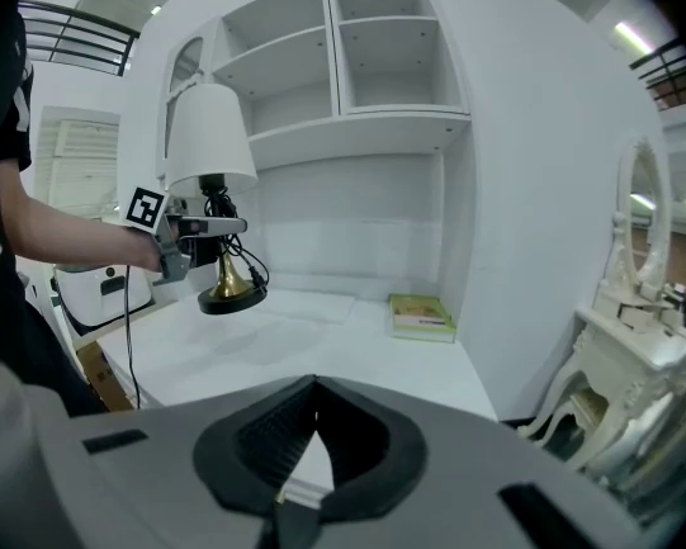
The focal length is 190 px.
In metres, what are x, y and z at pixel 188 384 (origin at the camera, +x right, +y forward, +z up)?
(-0.282, 0.256, -0.203)

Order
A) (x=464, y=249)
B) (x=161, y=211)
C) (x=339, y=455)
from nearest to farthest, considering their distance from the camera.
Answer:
1. (x=339, y=455)
2. (x=161, y=211)
3. (x=464, y=249)

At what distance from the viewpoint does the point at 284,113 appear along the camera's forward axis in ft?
1.945

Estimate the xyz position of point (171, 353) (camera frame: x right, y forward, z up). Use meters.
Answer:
(-0.398, 0.327, -0.182)

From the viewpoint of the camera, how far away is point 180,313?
514 millimetres

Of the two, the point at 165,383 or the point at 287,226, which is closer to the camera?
the point at 165,383

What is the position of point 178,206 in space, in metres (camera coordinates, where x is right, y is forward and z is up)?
(-0.264, 0.239, 0.116)

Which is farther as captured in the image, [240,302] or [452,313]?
[452,313]

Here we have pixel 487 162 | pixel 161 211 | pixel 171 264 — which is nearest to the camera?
pixel 161 211

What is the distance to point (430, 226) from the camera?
615 mm

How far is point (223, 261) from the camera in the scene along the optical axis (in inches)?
11.85

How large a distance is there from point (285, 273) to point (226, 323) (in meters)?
0.332

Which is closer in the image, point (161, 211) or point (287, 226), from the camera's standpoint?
point (161, 211)

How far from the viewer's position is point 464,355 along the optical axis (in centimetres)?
36.8

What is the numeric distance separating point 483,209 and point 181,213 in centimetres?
57.3

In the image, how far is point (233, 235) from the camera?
30.1 centimetres

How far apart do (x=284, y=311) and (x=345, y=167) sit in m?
0.530

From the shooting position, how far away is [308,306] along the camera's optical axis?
0.608 metres

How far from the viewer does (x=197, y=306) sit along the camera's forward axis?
0.577 meters

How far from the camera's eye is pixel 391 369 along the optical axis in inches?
13.40

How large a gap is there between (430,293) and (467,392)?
0.402 metres

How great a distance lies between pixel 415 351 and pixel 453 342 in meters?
0.110

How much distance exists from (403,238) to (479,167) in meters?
0.332
